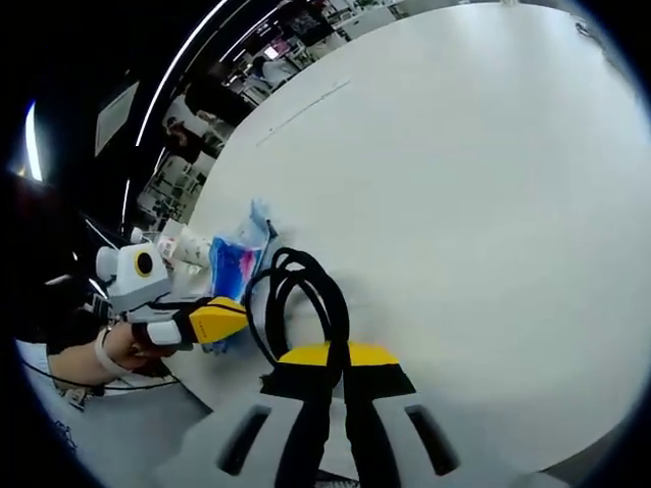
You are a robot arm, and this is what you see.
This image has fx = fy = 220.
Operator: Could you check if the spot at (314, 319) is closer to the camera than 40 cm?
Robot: yes
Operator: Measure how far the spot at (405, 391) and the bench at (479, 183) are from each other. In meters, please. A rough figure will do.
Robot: 0.15 m
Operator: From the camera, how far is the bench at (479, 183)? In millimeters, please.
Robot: 125 mm
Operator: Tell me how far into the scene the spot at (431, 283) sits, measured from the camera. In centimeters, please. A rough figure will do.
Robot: 12 cm
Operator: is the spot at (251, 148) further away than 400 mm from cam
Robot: yes
